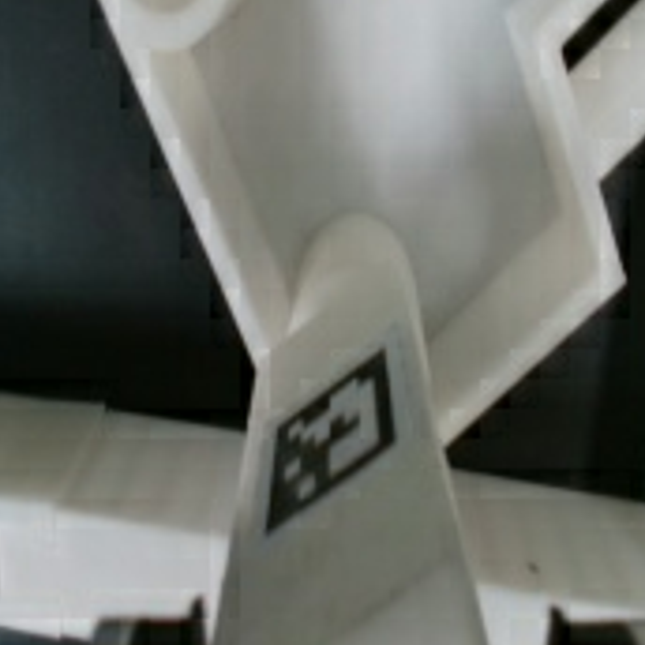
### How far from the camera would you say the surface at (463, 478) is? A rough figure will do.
Around 6 in.

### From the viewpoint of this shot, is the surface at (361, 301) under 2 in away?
No.

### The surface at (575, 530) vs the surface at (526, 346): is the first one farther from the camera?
Yes.

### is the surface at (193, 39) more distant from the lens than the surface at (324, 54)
No.

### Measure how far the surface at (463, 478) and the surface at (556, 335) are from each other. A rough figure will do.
Around 2 in.

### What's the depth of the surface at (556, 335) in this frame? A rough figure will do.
Around 5 in.

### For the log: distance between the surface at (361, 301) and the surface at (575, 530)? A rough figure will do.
Around 3 in.

